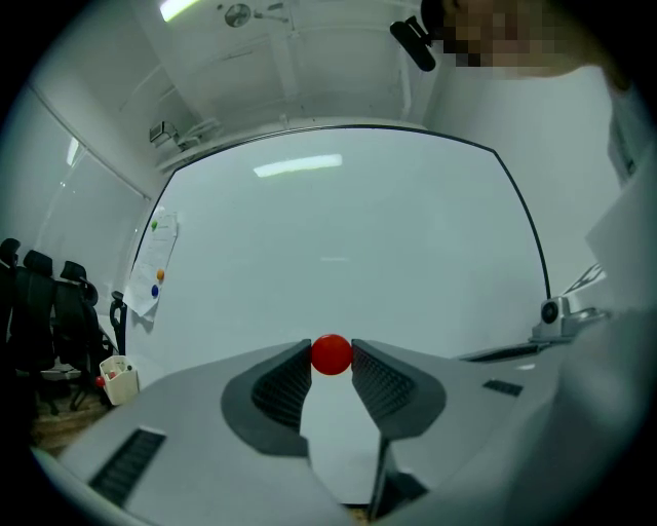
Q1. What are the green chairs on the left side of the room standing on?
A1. The chairs are black rather than green, and they stand on a brownish floor.

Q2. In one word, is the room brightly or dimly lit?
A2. Brightly

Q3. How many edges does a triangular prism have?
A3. Nine edges

Q4. camera to the point at (338, 236) distance pls
Report lengths in cm. Answer in JSON.
A4. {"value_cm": 24.8}

Q5. Say the depth of the point at (342, 327). Report lengths in cm. Answer in JSON.
A5. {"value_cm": 21.1}

Q6. The point at (246, 180) further away than the point at (375, 288)? Answer in JSON.
A6. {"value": true}

Q7. Tell me how far it is between the point at (448, 313) and the point at (338, 236). Report lengths in cm. Answer in JSON.
A7. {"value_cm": 21.1}

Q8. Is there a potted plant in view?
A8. No, there isn't.

